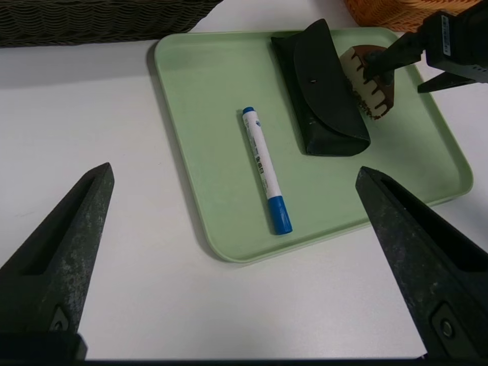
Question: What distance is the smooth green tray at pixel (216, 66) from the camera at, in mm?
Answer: 393 mm.

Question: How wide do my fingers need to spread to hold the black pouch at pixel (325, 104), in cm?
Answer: 7.0 cm.

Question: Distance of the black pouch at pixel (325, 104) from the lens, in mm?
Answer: 372 mm.

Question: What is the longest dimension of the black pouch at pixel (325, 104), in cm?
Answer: 15.8 cm.

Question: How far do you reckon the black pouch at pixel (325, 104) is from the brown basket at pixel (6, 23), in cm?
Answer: 32.9 cm.

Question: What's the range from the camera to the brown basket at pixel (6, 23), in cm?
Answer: 29.3 cm.

